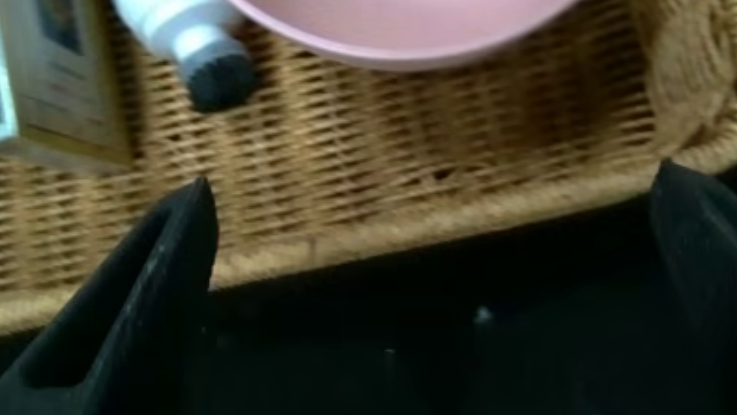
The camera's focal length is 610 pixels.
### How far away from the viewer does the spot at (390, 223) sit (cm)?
17.1 cm.

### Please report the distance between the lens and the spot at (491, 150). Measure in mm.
232 mm.

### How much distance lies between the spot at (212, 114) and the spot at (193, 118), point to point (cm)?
0.8 cm.

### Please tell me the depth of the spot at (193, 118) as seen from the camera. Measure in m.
0.243 m.

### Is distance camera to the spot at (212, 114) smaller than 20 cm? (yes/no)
No.

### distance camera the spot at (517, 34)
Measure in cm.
15.7 cm.

